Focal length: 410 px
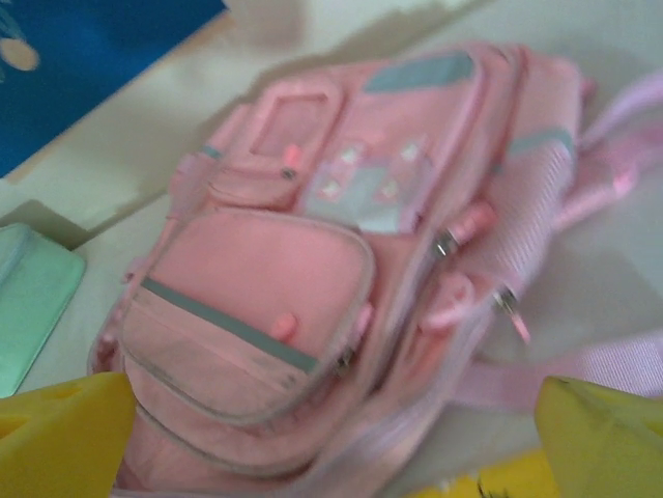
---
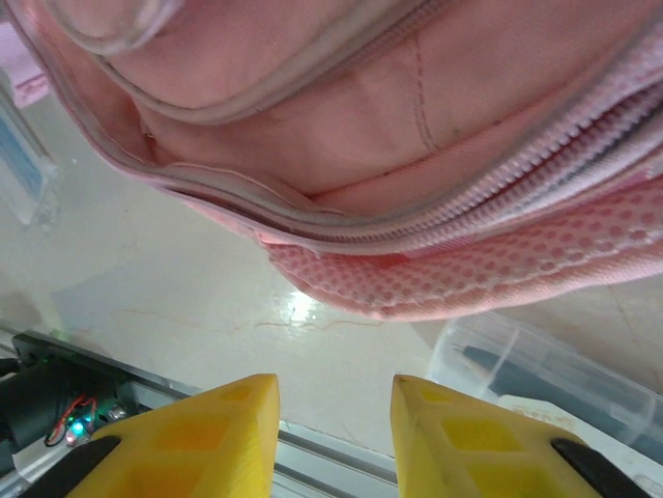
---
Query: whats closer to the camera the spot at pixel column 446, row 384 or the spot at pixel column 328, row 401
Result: The spot at pixel column 446, row 384.
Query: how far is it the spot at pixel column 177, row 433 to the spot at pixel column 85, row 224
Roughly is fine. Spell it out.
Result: Two hundred seventy-four millimetres.
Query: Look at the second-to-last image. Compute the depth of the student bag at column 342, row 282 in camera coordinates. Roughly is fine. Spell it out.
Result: Two hundred fifty-six millimetres.
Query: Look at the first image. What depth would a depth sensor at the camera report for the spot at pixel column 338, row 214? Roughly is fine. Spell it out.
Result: Two hundred ninety-eight millimetres.
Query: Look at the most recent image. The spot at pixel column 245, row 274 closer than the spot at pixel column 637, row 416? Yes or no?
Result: No.
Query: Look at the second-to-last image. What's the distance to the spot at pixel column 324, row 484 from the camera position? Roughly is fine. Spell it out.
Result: Two hundred two millimetres.
